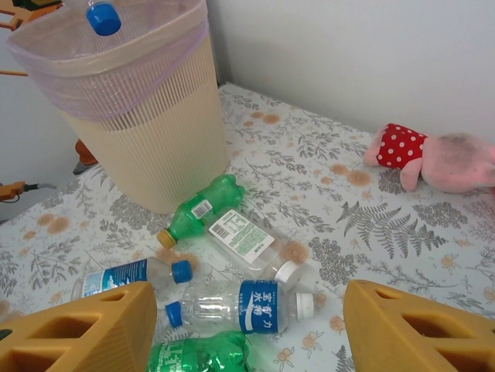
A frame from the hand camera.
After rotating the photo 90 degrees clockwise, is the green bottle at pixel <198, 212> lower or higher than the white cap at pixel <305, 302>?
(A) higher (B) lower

(A)

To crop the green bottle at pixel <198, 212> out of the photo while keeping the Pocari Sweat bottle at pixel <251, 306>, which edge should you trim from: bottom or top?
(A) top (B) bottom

(A)

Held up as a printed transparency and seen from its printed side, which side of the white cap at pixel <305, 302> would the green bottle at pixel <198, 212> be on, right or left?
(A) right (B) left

(B)

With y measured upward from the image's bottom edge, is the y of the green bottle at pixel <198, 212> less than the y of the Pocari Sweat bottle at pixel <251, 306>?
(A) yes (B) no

(B)

